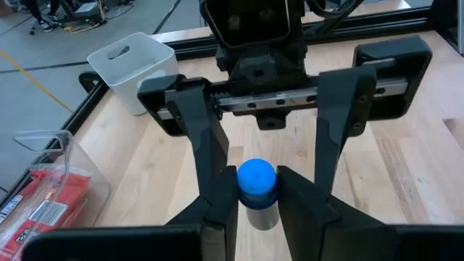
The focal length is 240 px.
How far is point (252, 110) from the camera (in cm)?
17.5
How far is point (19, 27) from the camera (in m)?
4.37
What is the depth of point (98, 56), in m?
0.53
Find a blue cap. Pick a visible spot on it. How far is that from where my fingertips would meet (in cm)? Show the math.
Where the fingertips would meet: pixel (255, 174), depth ≈ 11.0 cm
Blue cap: pixel (257, 172), depth ≈ 9.6 cm
Forward = object depth - fingertip depth = 9.6 - 11.0 = -1.4 cm
Right of the fingertips ≈ -0.1 cm
Down from the fingertips ≈ -0.3 cm
Straight-line distance = √(forward² + right² + down²) = √((-1.4)² + (-0.1)² + (-0.3)²) = 1.4 cm
